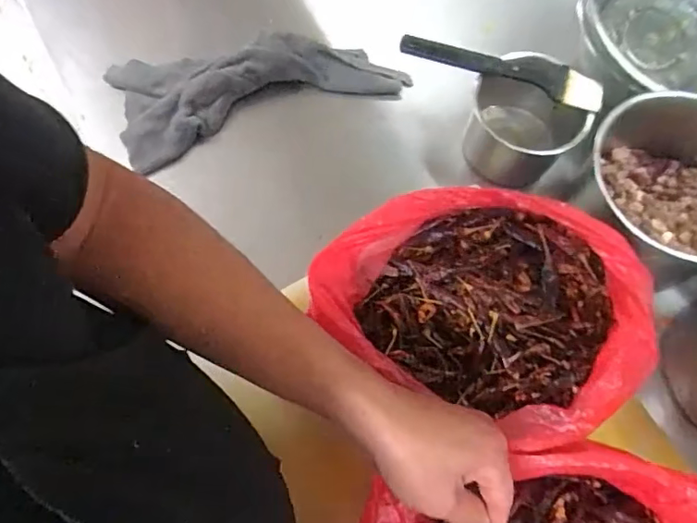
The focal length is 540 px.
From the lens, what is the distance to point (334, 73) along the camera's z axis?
2.075ft

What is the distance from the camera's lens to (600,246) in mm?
430

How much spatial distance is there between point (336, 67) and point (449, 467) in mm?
466

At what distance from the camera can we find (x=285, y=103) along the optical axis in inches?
24.82

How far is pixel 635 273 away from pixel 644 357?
65 millimetres

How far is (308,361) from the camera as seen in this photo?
345mm

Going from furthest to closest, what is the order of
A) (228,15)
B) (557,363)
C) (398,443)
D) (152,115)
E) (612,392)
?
(228,15), (152,115), (557,363), (612,392), (398,443)

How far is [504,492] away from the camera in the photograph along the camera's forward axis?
35.7 cm

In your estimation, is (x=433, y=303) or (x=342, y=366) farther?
(x=433, y=303)

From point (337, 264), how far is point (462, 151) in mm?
247

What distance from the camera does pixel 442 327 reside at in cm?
47.2

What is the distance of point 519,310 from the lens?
46.1cm

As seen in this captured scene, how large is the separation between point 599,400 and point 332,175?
0.376 m

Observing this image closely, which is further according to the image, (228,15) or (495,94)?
(228,15)

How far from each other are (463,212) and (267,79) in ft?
0.952

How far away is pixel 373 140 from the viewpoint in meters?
0.630

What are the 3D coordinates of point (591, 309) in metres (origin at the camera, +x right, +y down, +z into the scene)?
(0.205, 0.040, 0.453)

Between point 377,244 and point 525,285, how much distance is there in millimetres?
134

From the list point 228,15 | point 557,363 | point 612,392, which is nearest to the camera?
point 612,392

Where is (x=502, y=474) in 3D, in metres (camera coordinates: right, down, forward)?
(0.100, 0.139, 0.349)

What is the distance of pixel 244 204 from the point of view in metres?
0.661

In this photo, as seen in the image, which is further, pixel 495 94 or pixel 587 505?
pixel 495 94

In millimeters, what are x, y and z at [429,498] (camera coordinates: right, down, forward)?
(52, 152, 342)
